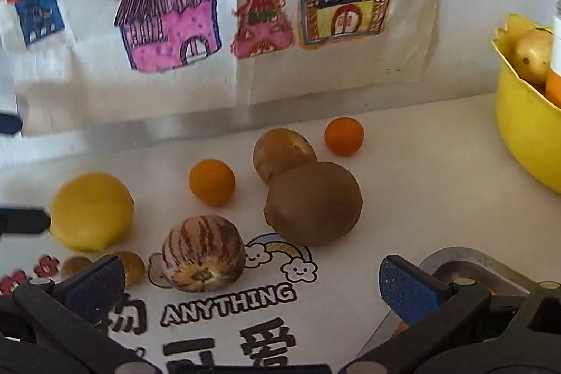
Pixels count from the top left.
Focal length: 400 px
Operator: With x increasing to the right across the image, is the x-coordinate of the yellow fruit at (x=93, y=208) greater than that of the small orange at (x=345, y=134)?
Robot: No
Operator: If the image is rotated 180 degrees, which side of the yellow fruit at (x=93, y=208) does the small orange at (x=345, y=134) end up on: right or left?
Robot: Left
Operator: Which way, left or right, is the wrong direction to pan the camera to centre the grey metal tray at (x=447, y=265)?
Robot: Left
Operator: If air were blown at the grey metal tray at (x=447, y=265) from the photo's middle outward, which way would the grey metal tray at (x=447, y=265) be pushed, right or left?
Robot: Right
